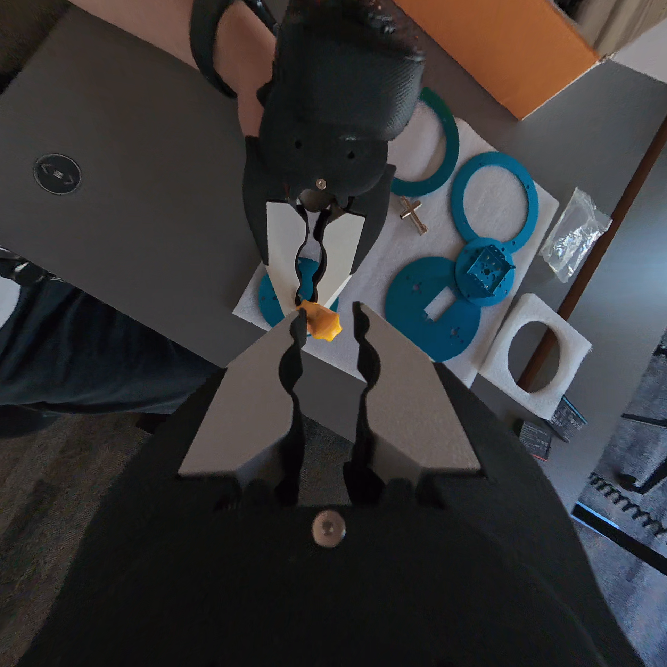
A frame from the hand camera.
depth to the point at (195, 119)	26.4 cm
the point at (530, 347) depth beyond the point at (250, 327)	7.5 cm
far object the point at (451, 241) vs the point at (40, 568)	The point at (40, 568)
camera-to-point at (63, 562) distance	88.0 cm
the point at (451, 241) / the point at (195, 119) distance	28.9 cm
camera depth of the point at (612, 552)	134.1 cm
